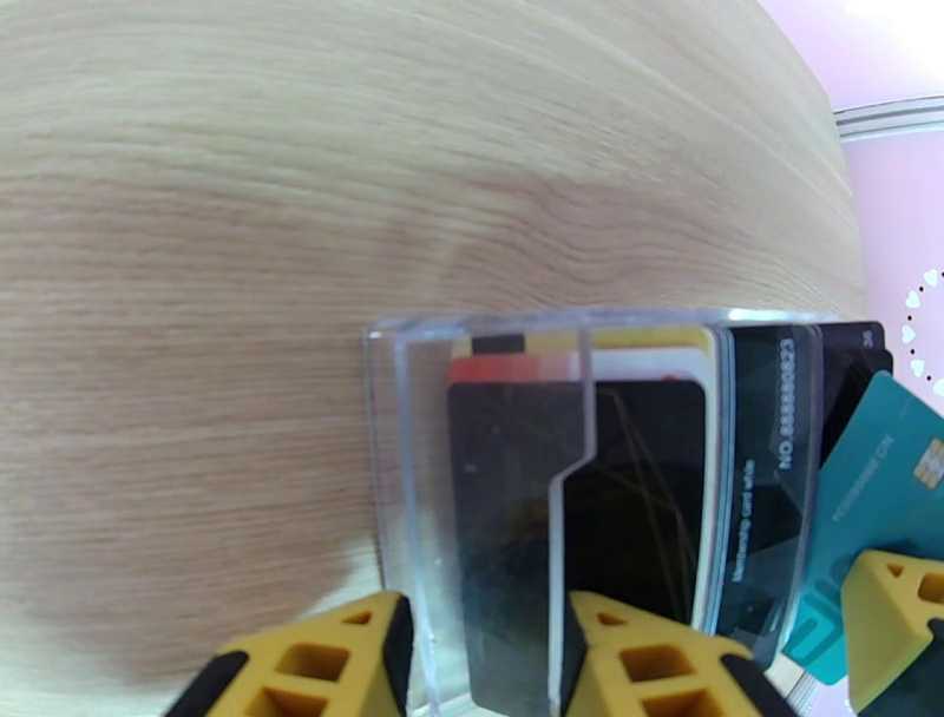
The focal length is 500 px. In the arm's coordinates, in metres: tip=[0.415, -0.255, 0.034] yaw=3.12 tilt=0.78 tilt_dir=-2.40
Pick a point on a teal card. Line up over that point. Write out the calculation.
Teal card: at (879, 488)
Going straight down, the gripper lands at: (430, 578)
Error right in the picture ≈ 0.079 m
Error up in the picture ≈ 0.019 m
Picture right, in the arm's axes = (cos(yaw), sin(yaw)) = (cos(3.12), sin(3.12)) = (-1.000, 0.022)
Picture up, in the arm's axes = (-sin(yaw), cos(yaw)) = (-0.022, -1.000)
Move = error right · picture right + error up · picture up = 0.079 · (-1.000, 0.022) + 0.019 · (-0.022, -1.000) = (-0.079, -0.017) m
Goal = tip + move = (0.415, -0.255) + (-0.079, -0.017) = (0.336, -0.272) m
Length of the move = √((-0.079)² + (-0.017)²) = 0.081 m
Already lined up (within 0.02 m)? 0.081 ≥ 0.02, so no
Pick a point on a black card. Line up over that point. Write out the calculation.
Black card: at (778, 360)
Going straight down, the gripper lands at: (430, 578)
Error right in the picture ≈ 0.045 m
Error up in the picture ≈ 0.050 m
Picture right, in the arm's axes = (cos(yaw), sin(yaw)) = (cos(3.12), sin(3.12)) = (-1.000, 0.022)
Picture up, in the arm's axes = (-sin(yaw), cos(yaw)) = (-0.022, -1.000)
Move = error right · picture right + error up · picture up = 0.045 · (-1.000, 0.022) + 0.050 · (-0.022, -1.000) = (-0.046, -0.049) m
Goal = tip + move = (0.415, -0.255) + (-0.046, -0.049) = (0.369, -0.304) m
Length of the move = √((-0.046)² + (-0.049)²) = 0.067 m
Already lined up (within 0.02 m)? 0.067 ≥ 0.02, so no
